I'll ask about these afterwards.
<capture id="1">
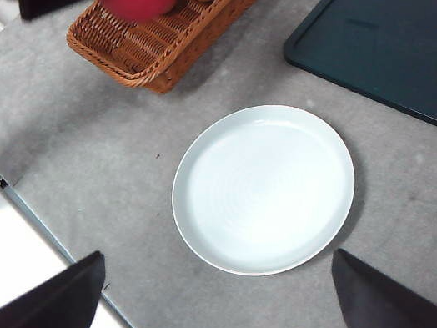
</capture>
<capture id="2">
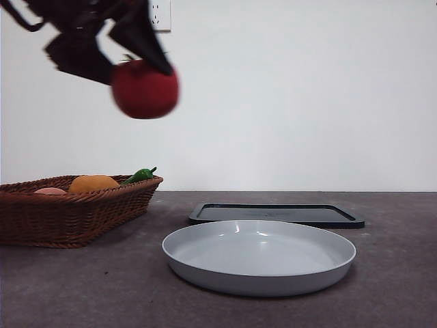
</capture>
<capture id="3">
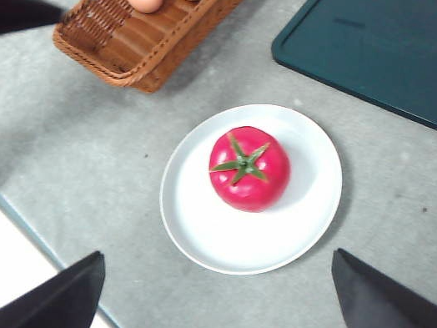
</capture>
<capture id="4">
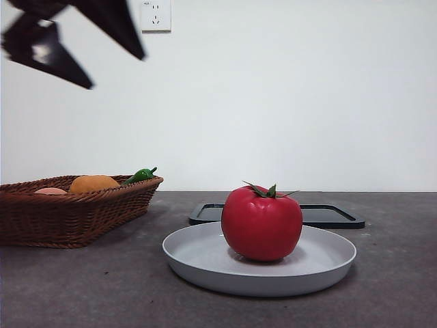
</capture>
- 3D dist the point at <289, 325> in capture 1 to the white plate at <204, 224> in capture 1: 5 inches
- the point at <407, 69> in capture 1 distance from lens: 16 inches
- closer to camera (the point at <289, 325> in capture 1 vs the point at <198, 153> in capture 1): the point at <289, 325> in capture 1
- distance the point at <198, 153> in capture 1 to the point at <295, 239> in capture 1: 6 inches
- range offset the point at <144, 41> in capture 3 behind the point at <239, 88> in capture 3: 3 inches
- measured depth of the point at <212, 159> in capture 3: 14 inches
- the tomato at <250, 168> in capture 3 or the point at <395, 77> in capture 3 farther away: the point at <395, 77> in capture 3
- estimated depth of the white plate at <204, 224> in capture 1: 15 inches
